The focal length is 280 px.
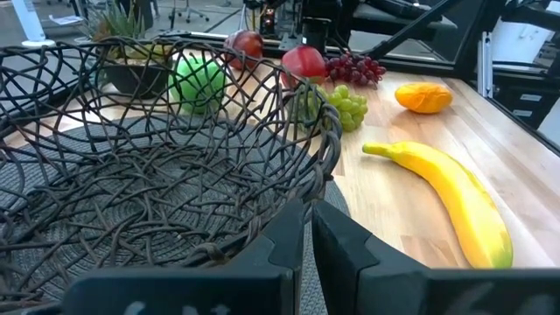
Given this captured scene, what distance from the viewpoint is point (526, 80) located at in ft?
2.117

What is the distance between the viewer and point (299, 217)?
3.35 inches

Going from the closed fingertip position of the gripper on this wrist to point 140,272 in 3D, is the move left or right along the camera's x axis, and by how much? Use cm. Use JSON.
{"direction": "left", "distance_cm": 2.8}

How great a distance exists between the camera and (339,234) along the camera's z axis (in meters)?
0.074

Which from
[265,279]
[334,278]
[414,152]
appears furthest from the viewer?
[414,152]

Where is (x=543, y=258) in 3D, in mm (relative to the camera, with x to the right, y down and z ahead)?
(202, 76, 217)

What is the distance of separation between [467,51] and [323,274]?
718 millimetres

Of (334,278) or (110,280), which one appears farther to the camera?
(334,278)

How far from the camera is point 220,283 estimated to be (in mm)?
35

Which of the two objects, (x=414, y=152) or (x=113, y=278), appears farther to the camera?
(x=414, y=152)

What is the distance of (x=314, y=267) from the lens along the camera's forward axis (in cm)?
19.0

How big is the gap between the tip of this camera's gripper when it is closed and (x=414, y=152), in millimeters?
212

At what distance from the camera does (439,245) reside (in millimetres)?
213

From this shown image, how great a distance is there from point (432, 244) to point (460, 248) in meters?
0.023

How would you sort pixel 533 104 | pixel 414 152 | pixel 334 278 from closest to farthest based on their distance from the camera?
1. pixel 334 278
2. pixel 414 152
3. pixel 533 104

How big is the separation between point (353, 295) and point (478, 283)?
3.2cm

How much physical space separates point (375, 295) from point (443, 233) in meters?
0.207

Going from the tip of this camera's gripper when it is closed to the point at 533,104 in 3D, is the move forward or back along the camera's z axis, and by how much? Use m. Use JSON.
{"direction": "forward", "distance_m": 0.566}

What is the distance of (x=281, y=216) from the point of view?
86mm

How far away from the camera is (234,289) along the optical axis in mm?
35

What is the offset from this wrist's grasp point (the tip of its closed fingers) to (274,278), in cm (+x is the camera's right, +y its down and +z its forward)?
(-1.1, -0.5, -7.5)

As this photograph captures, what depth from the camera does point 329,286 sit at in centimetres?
7.9

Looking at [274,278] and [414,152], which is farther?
[414,152]

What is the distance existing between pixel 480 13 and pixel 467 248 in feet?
1.951

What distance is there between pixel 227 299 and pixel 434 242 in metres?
0.222

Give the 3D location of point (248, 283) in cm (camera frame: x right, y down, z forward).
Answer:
(-0.4, 1.5, 3.5)

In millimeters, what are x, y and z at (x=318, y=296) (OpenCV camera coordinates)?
(23, 85, 176)
